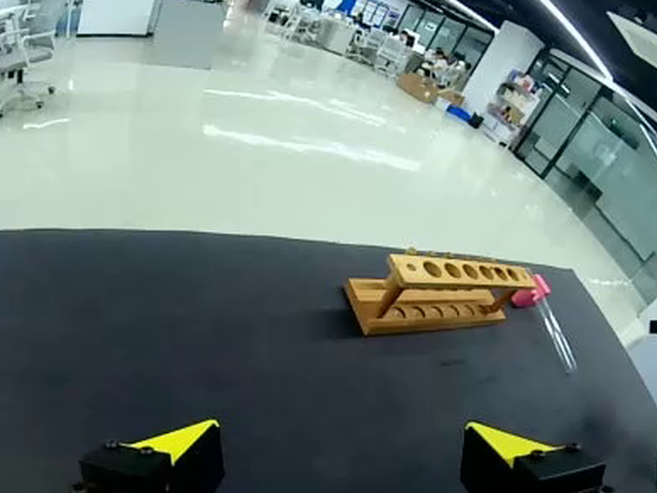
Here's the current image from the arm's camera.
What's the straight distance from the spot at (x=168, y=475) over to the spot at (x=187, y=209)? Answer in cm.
171.3 cm.
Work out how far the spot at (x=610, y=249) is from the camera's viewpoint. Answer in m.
4.141 m.
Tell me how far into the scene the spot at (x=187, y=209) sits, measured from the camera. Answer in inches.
64.4 in.
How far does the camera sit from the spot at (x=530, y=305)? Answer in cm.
54.4 cm.
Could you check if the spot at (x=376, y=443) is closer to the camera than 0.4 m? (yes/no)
Yes.
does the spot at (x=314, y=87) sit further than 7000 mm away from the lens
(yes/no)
No.
